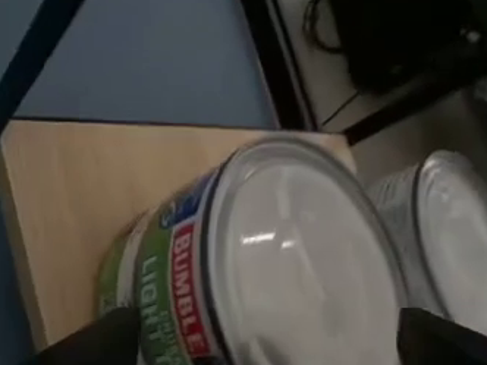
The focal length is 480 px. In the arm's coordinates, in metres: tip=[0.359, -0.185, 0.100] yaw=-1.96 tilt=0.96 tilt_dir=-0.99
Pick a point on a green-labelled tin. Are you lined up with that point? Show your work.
Green-labelled tin: pixel (266, 310)
Spot straight below the gripper: (268, 329)
Error right in the picture ≈ -0.001 m
Error up in the picture ≈ 0.005 m
Picture right, in the arm's axes = (cos(yaw), sin(yaw)) = (cos(-1.96), sin(-1.96)) = (-0.379, -0.925)
Picture up, in the arm's axes = (-sin(yaw), cos(yaw)) = (0.925, -0.379)
Move = error right · picture right + error up · picture up = -0.001 · (-0.379, -0.925) + 0.005 · (0.925, -0.379) = (0.005, -0.001) m
New position = tip + move = (0.359, -0.185) + (0.005, -0.001) = (0.364, -0.186) m
Length of the move = √(0.005² + (-0.001)²) = 0.005 m
Lined up (within 0.02 m)? 0.005 < 0.02, so yes
